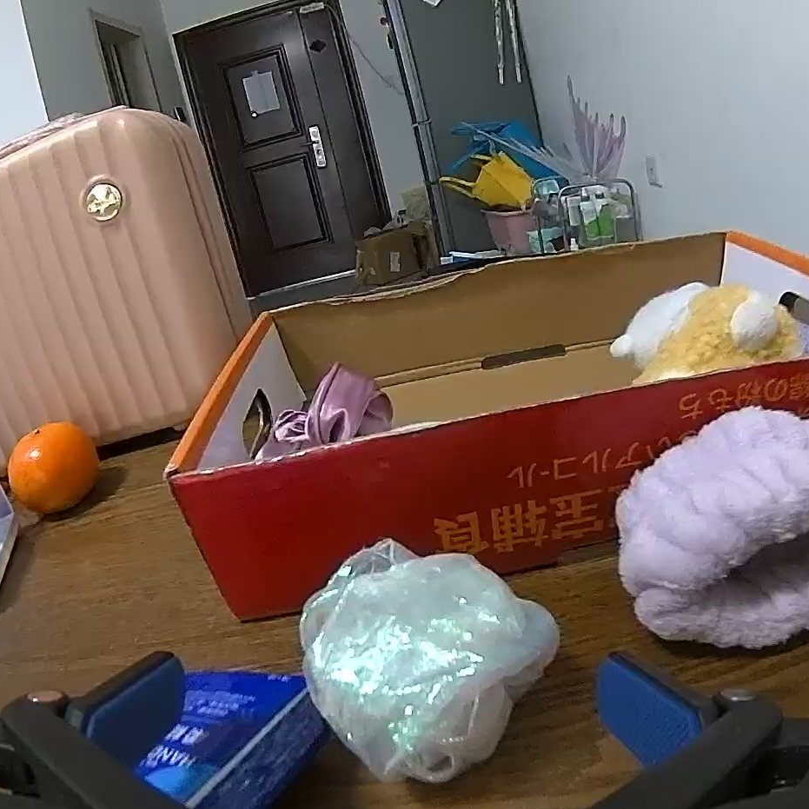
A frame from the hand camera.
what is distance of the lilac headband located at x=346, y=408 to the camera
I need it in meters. Roughly 0.286 m.
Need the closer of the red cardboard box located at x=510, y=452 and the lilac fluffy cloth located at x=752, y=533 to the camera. Closer: the lilac fluffy cloth
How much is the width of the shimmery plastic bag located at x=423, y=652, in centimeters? roughly 6.0 cm
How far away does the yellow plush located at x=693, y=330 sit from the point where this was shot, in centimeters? Depth: 23.6 cm.
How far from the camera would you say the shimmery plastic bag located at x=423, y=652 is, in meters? It's about 0.154 m away.
